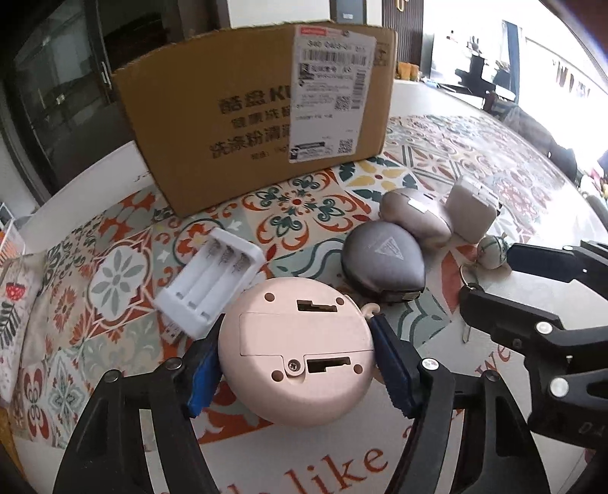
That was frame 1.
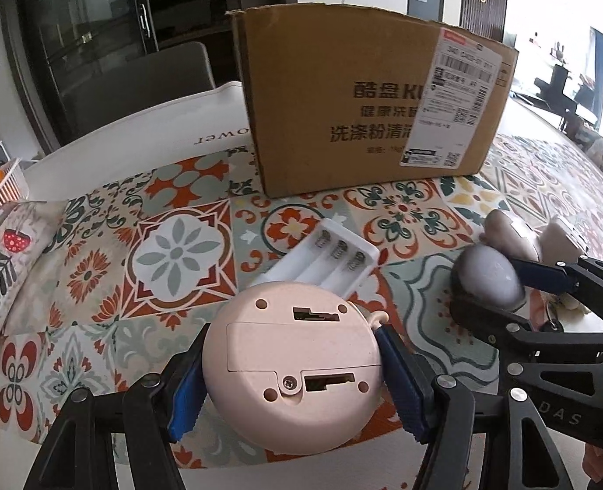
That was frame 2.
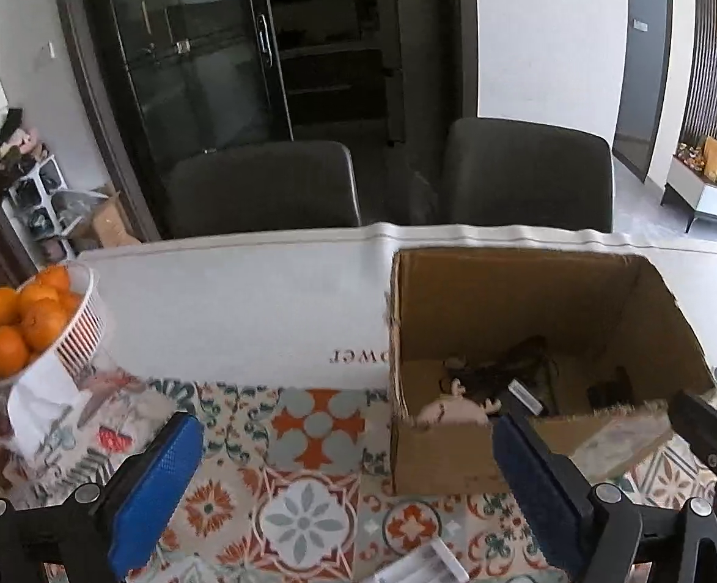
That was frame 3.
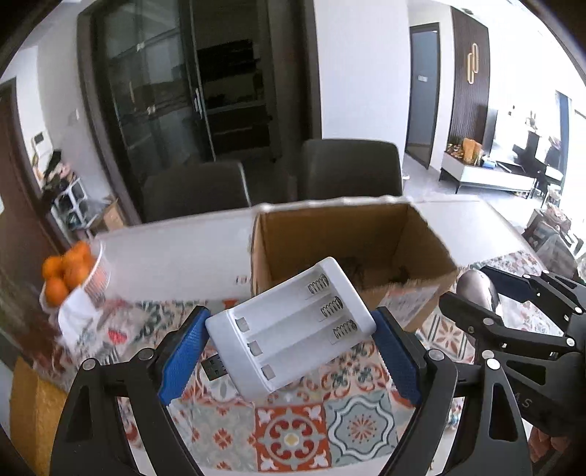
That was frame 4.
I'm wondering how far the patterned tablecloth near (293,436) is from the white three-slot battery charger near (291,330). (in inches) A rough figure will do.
9
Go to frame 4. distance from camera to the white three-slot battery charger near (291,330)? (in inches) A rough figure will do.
4
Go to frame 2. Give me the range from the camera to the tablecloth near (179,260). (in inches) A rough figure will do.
7
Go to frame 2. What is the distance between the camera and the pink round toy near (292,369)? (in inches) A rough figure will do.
3
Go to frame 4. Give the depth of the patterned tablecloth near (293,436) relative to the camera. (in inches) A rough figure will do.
9
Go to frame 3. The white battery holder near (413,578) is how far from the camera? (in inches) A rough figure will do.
9
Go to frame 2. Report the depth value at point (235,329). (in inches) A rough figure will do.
3
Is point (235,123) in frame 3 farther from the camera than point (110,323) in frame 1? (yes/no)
yes
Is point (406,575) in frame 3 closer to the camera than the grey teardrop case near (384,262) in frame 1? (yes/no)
no
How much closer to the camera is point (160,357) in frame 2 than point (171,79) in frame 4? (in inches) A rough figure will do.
33
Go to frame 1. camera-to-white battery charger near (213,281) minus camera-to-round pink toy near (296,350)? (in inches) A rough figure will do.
3
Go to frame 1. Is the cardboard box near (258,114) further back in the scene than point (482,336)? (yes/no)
yes
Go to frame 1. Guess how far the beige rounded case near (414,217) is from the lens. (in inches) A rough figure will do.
6
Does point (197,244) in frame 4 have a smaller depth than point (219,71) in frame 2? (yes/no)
yes
